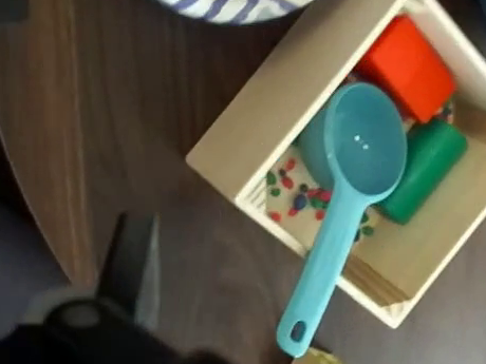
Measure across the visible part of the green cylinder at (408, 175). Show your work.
True size ≈ 6.3 cm
Edges: (380, 212), (451, 123)
Size in the image = √((451 - 380)² + (212 - 123)²) = 114 px
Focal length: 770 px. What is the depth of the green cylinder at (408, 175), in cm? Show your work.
Depth = focal length · true size / size in the image = 770 · 6.3 / 114 = 42.6 cm
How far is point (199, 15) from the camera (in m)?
0.338
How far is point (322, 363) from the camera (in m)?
0.454
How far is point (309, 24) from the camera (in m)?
0.391
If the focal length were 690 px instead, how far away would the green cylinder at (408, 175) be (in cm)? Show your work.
Depth = focal length · true size / size in the image = 690 · 6.3 / 114 = 38.1 cm
